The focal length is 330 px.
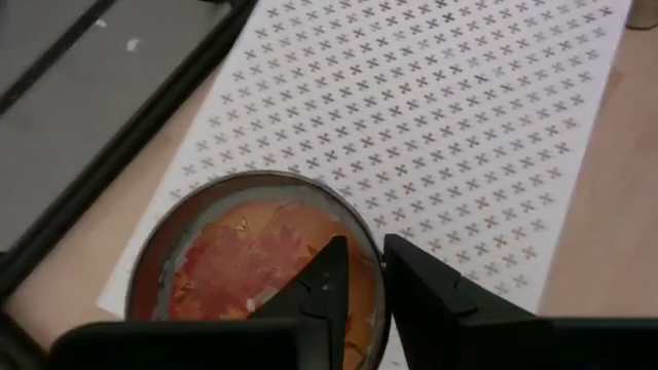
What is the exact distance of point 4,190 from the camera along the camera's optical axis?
0.321 meters

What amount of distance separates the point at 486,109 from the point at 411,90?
0.045 m

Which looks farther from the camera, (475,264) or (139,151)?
(139,151)

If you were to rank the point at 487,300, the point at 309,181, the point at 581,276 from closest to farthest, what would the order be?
the point at 487,300 < the point at 309,181 < the point at 581,276

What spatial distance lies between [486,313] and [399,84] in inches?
6.54

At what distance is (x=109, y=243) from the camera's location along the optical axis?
0.320 m

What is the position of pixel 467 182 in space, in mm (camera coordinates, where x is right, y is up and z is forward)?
(77, 3, 188)

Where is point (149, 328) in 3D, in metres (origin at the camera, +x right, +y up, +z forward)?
(-0.019, -0.015, 0.035)

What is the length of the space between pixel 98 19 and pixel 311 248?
40.8 centimetres

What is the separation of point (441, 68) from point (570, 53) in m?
0.079

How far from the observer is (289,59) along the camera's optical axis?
0.205 meters

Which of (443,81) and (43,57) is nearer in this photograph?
(443,81)

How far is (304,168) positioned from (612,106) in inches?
13.58

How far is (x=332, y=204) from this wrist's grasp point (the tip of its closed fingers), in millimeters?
17

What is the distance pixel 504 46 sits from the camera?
0.203 meters

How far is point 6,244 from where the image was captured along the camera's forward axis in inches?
12.22

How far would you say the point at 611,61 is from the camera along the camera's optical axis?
20.0 cm

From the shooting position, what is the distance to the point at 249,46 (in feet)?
0.676

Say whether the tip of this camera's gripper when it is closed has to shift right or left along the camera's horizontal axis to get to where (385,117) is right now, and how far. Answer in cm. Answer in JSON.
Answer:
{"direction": "right", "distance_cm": 2.1}

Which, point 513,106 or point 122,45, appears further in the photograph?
point 122,45

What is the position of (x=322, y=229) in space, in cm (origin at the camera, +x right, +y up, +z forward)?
(-0.3, -1.4, 10.9)

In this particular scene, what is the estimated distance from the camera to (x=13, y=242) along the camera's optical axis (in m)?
0.310

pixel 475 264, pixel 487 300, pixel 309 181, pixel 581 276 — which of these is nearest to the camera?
pixel 487 300

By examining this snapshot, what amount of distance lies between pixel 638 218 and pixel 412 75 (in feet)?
0.949

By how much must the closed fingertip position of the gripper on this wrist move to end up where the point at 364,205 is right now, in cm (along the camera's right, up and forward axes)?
(0.8, 0.9, 7.8)

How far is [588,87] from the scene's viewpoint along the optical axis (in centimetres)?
19.7

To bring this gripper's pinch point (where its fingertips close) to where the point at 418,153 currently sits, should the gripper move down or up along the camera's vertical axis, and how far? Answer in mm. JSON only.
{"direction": "up", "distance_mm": 39}
